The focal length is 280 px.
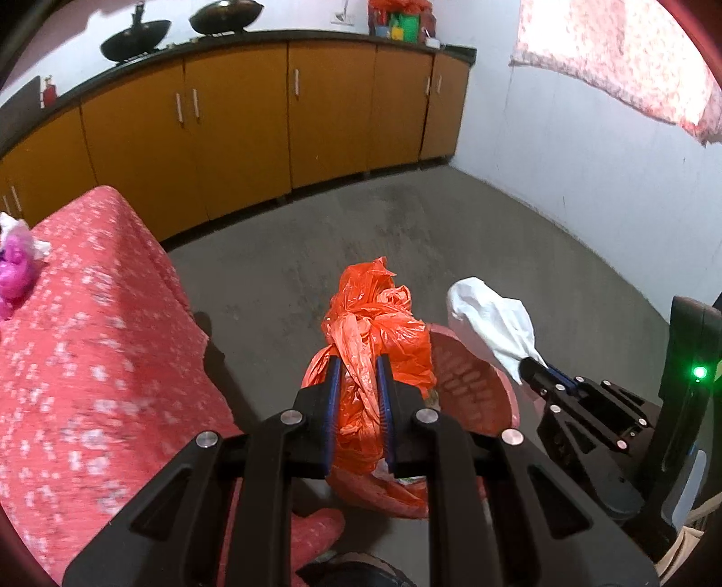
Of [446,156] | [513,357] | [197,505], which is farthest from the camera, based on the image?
[446,156]

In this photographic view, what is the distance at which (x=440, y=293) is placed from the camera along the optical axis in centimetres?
84.9

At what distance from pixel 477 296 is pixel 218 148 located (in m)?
0.985

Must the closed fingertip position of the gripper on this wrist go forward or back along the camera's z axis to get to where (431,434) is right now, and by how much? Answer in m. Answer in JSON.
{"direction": "back", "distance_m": 0.063}

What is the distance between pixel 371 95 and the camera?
1015mm

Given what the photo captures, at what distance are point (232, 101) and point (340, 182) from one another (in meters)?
0.721

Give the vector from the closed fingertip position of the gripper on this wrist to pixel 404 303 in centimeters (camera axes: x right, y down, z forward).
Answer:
(2.4, -2.9, 1.9)

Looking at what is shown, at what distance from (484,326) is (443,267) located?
0.754 meters

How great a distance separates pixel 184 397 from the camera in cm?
19.9

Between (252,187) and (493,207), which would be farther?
(493,207)

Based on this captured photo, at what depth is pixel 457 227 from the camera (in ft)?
3.675

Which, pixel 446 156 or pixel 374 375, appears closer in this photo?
pixel 374 375

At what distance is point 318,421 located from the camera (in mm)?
75

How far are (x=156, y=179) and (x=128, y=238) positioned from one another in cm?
66.9

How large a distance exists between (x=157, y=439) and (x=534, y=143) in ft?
5.774

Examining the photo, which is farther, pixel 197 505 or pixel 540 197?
pixel 540 197

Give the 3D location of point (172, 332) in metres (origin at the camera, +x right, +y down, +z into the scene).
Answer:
(-0.256, 0.053, 0.312)

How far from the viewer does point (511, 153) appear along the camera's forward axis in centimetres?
130.3

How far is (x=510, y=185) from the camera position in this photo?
1.413m

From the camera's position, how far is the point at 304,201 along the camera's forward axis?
119.0 cm

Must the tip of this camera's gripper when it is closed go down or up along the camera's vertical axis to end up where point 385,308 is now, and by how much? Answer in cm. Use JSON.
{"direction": "up", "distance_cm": 2.7}

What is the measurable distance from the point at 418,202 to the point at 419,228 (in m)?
0.236

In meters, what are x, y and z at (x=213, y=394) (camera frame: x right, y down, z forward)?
(-0.222, 0.153, 0.359)

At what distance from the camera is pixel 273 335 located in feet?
2.339

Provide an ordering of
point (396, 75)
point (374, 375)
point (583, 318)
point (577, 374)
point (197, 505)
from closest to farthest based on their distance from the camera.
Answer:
1. point (197, 505)
2. point (374, 375)
3. point (577, 374)
4. point (583, 318)
5. point (396, 75)

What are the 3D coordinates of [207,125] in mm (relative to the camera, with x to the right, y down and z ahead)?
(-522, -576, 715)

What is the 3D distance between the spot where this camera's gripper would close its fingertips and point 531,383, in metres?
0.125
